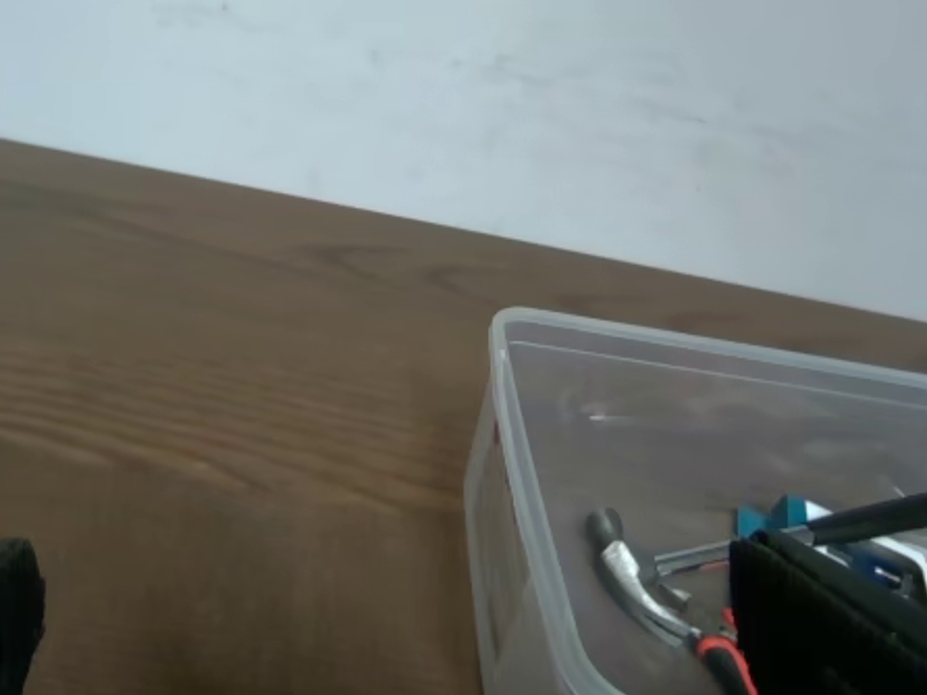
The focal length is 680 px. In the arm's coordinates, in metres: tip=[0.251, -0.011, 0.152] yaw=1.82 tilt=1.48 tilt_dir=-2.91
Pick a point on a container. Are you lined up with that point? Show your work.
Container: pixel (670, 427)
Spot straight below the gripper: below the image
Error right in the image ≈ 0.160 m
Error up in the image ≈ 0.204 m
Image right, in the arm's axes = (cos(yaw), sin(yaw)) = (cos(1.82), sin(1.82)) = (-0.247, 0.969)
Image up, in the arm's axes = (-sin(yaw), cos(yaw)) = (-0.969, -0.247)
Move = error right · image right + error up · image up = 0.160 · (-0.247, 0.969) + 0.204 · (-0.969, -0.247) = (-0.237, 0.105) m
New position = tip + move = (0.251, -0.011) + (-0.237, 0.105) = (0.014, 0.094) m
Distance to move = √((-0.237)² + 0.105²) = 0.259 m
Lined up (within 0.02 m)? 0.259 ≥ 0.02, so no
